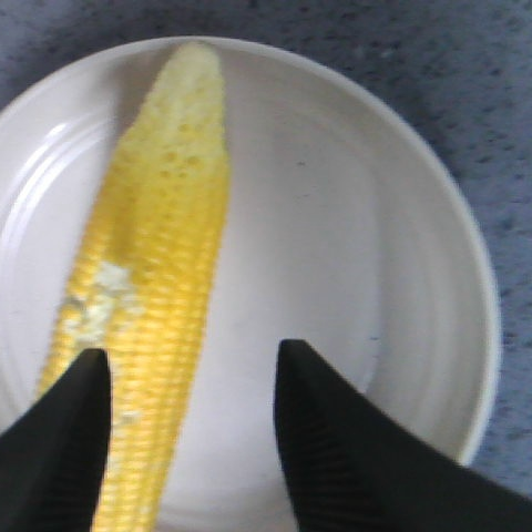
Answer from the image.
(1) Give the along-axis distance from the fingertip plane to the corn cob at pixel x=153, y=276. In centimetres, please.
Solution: 4.7 centimetres
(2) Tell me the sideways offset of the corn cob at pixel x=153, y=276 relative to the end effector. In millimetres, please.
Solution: left by 11 millimetres
